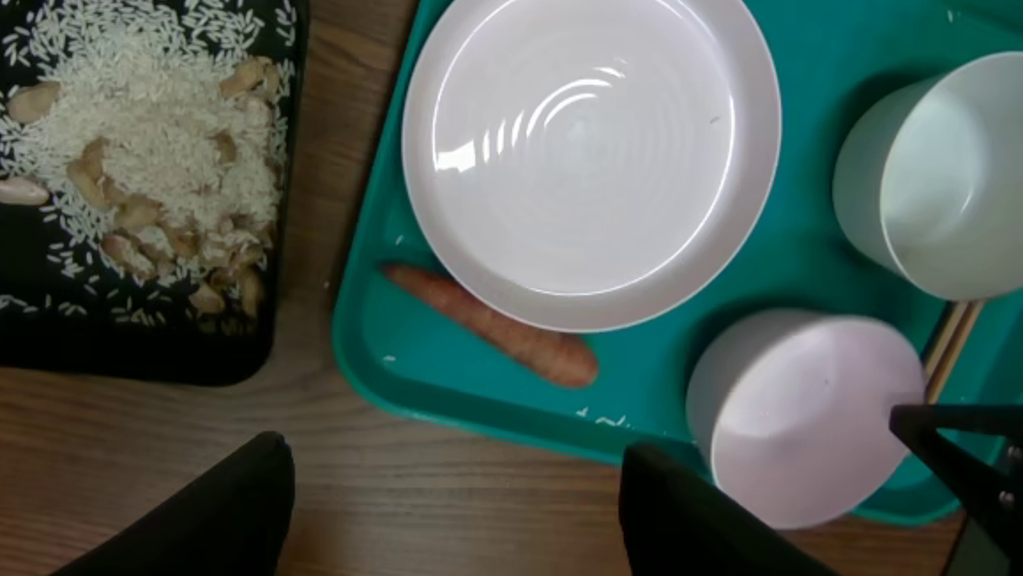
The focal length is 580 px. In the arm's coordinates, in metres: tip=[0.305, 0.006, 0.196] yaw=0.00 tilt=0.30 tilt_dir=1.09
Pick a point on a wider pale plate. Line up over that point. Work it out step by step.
Wider pale plate: at (592, 115)
Where the gripper would land: (400, 249)
Gap right in the picture ≈ 0.095 m
Gap up in the picture ≈ 0.068 m
Picture right, in the arm's axes = (cos(yaw), sin(yaw)) = (cos(0.00), sin(0.00)) = (1.000, 0.000)
Picture up, in the arm's axes = (-sin(yaw), cos(yaw)) = (0.000, 1.000)
Move = gap right × picture right + gap up × picture up = 0.095 × (1.000, 0.000) + 0.068 × (0.000, 1.000) = (0.095, 0.068) m
New position = tip + move = (0.305, 0.006) + (0.095, 0.068) = (0.400, 0.074) m
Length of the move = √(0.095² + 0.068²) = 0.117 m
Already lined up (within 0.02 m)? 0.117 ≥ 0.02, so no
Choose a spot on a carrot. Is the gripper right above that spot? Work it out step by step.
Carrot: at (553, 354)
Where the gripper would land: (400, 249)
Gap right in the picture ≈ 0.075 m
Gap up in the picture ≈ -0.050 m
Picture right, in the arm's axes = (cos(yaw), sin(yaw)) = (cos(0.00), sin(0.00)) = (1.000, 0.000)
Picture up, in the arm's axes = (-sin(yaw), cos(yaw)) = (0.000, 1.000)
Move = gap right × picture right + gap up × picture up = 0.075 × (1.000, 0.000) + (-0.050) × (0.000, 1.000) = (0.075, -0.050) m
New position = tip + move = (0.305, 0.006) + (0.075, -0.050) = (0.380, -0.044) m
Length of the move = √(0.075² + (-0.050)²) = 0.090 m
Lined up (within 0.02 m)? 0.090 ≥ 0.02, so no
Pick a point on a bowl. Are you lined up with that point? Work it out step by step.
Bowl: at (804, 373)
Where the gripper would land: (400, 249)
Gap right in the picture ≈ 0.217 m
Gap up in the picture ≈ -0.066 m
Picture right, in the arm's axes = (cos(yaw), sin(yaw)) = (cos(0.00), sin(0.00)) = (1.000, 0.000)
Picture up, in the arm's axes = (-sin(yaw), cos(yaw)) = (0.000, 1.000)
Move = gap right × picture right + gap up × picture up = 0.217 × (1.000, 0.000) + (-0.066) × (0.000, 1.000) = (0.217, -0.066) m
New position = tip + move = (0.305, 0.006) + (0.217, -0.066) = (0.522, -0.060) m
Length of the move = √(0.217² + (-0.066)²) = 0.227 m
Lined up (within 0.02 m)? 0.227 ≥ 0.02, so no
